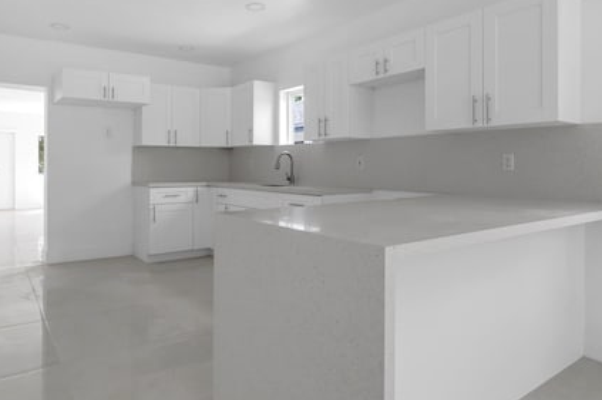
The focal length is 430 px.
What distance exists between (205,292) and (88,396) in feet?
5.83

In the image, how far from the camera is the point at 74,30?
13.8 ft

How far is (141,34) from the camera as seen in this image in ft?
14.5

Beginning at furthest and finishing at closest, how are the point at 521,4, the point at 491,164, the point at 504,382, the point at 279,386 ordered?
the point at 491,164
the point at 521,4
the point at 504,382
the point at 279,386

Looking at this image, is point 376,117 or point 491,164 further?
point 376,117

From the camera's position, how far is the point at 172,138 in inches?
206

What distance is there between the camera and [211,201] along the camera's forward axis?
5.23 meters

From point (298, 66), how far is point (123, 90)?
1.99 metres

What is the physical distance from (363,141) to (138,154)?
291 cm

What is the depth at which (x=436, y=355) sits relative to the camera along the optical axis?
1712 mm

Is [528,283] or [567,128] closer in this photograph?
[528,283]

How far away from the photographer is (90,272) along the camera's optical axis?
14.4ft

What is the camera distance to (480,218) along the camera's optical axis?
5.71 feet

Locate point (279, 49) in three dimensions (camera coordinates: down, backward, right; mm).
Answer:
(-1815, -5069, -265)

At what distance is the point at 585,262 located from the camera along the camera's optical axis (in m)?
2.77

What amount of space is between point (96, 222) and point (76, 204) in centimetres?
32

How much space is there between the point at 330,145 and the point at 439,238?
330 centimetres

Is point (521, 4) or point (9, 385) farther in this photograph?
point (521, 4)

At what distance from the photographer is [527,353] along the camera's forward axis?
2277 mm

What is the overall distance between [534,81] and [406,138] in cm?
126

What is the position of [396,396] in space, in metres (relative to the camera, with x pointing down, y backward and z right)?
(0.68, -1.59, 0.32)

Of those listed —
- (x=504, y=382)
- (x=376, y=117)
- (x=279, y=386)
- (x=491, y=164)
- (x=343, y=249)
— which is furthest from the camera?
(x=376, y=117)

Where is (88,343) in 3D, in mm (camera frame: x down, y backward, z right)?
(887, -2659, -1322)
